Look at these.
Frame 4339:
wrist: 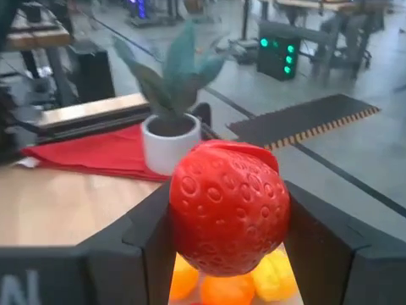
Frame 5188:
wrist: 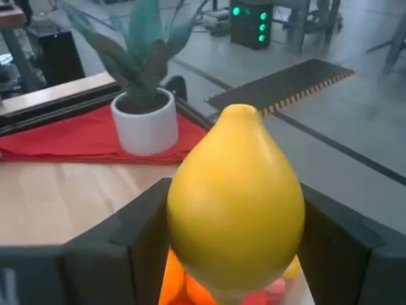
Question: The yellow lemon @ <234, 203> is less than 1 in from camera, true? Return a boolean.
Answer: False

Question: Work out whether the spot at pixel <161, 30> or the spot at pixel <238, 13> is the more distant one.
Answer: spot at pixel <238, 13>

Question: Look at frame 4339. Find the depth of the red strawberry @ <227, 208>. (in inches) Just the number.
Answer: 3.2

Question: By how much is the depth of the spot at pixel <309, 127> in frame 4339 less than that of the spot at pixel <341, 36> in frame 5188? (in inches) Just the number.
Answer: 43.5

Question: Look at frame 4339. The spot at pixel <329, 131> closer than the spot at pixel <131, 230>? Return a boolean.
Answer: False

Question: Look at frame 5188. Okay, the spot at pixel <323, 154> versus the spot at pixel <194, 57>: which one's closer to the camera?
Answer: spot at pixel <323, 154>

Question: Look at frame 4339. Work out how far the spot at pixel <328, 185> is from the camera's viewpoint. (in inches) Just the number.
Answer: 67.3

